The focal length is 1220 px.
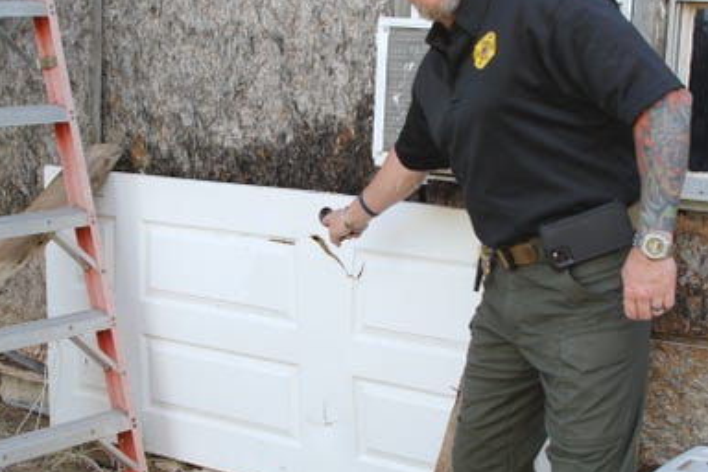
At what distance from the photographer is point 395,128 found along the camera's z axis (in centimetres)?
366

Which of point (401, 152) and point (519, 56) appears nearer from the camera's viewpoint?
point (519, 56)

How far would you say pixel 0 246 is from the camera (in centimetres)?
438

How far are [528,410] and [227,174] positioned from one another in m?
1.70

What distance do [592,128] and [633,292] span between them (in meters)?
0.39

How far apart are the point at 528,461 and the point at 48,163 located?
2538 mm

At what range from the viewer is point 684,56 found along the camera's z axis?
11.0 ft

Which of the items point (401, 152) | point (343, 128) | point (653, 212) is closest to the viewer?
point (653, 212)

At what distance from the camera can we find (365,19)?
12.8 ft

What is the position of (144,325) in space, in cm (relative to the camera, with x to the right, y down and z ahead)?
(-78, 33, 454)

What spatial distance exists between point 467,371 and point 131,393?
65.4 inches

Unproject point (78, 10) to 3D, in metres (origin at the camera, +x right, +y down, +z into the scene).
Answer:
(-1.03, -0.85, 4.59)

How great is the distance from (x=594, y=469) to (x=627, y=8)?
1.28 meters

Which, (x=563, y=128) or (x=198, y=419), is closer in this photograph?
(x=563, y=128)

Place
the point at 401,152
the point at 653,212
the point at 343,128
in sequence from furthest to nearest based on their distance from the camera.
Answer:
the point at 343,128 → the point at 401,152 → the point at 653,212

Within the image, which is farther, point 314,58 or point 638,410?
point 314,58

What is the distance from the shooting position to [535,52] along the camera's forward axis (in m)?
2.71

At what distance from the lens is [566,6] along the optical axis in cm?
267

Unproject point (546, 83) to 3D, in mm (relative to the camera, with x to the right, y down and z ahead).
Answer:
(428, -338, 2721)

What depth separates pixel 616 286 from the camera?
2774mm

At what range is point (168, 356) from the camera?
4.51 m

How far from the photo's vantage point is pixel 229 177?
4341 mm

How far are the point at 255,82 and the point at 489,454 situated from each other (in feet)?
5.65
